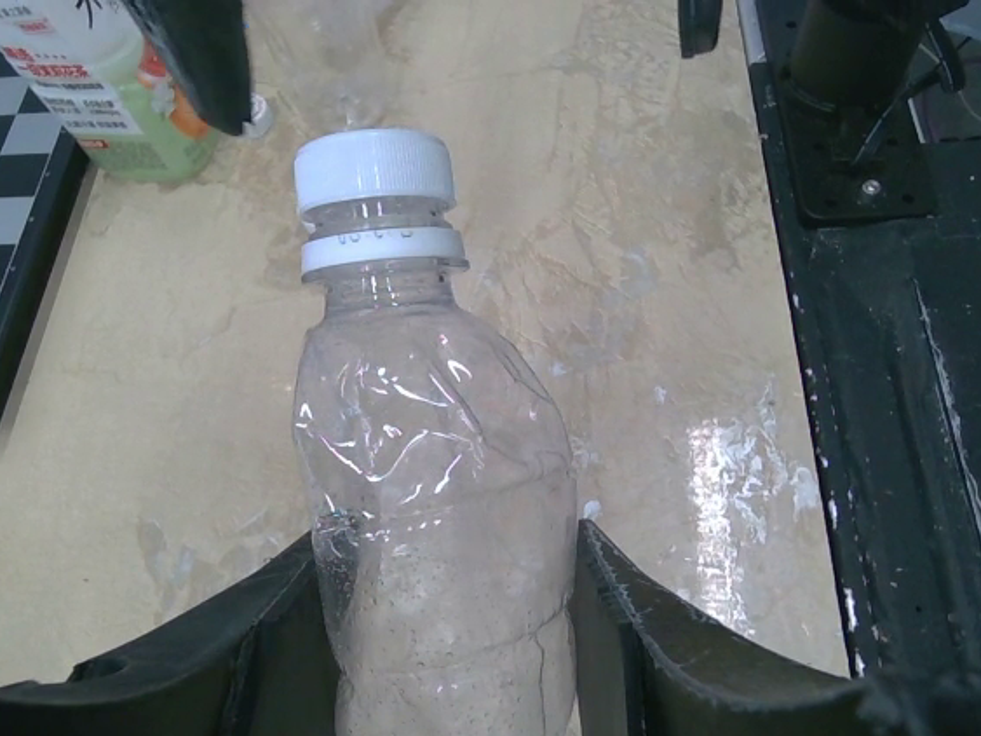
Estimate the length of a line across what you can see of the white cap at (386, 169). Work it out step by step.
Real size ≈ 2.7 cm
Edges: (295, 174), (450, 167)
Size in pixels = sqrt((450 - 295)^2 + (174 - 167)^2) = 155 px
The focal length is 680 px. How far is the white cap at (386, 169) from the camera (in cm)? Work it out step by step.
Depth = focal length * real size / size in pixels = 680 * 2.7 / 155 = 11.8 cm
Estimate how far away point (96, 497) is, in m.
0.353
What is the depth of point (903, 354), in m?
0.335
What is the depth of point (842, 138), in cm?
38.2
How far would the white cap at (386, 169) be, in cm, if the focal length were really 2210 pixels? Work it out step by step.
Depth = focal length * real size / size in pixels = 2210 * 2.7 / 155 = 38.5 cm
